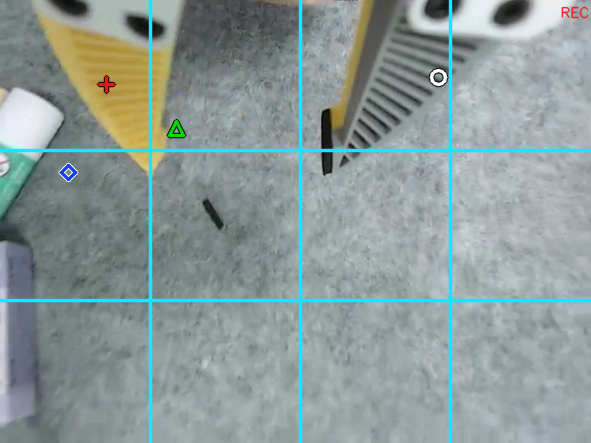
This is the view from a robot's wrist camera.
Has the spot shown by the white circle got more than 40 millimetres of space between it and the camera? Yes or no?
Yes

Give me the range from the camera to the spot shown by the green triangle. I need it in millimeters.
I'd estimate 173 millimetres.

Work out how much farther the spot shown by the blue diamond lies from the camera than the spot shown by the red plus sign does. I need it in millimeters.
By about 81 millimetres.

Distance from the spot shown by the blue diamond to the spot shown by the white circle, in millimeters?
146 millimetres or so.

